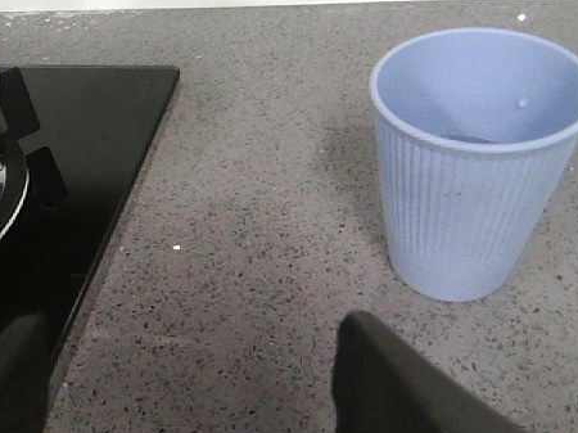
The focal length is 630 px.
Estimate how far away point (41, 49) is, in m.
0.533
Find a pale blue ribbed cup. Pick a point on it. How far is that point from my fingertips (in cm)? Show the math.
Where the fingertips would meet: at (202, 359), depth ≈ 11.7 cm
Pale blue ribbed cup: at (486, 108), depth ≈ 28.6 cm
Forward = object depth - fingertip depth = 28.6 - 11.7 = 16.9 cm
Right of the fingertips ≈ 12.9 cm
Down from the fingertips ≈ -6.8 cm
Total distance = sqrt(forward^2 + right^2 + down^2) = sqrt(16.9^2 + 12.9^2 + (-6.8)^2) = 22.3 cm
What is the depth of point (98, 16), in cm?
56.0
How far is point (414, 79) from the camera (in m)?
0.284
